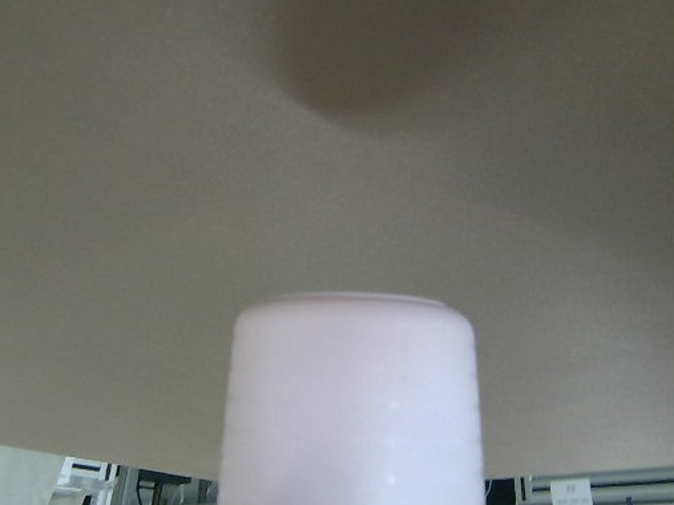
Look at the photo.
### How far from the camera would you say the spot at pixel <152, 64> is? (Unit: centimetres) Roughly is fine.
14

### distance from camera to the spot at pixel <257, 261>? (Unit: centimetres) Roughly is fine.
23

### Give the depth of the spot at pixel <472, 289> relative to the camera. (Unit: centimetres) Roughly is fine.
25

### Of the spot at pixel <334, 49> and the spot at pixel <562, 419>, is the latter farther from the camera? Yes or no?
yes

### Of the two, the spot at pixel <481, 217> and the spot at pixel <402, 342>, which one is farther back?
spot at pixel <481, 217>

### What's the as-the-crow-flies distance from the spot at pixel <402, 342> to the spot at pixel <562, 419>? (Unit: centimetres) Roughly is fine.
33

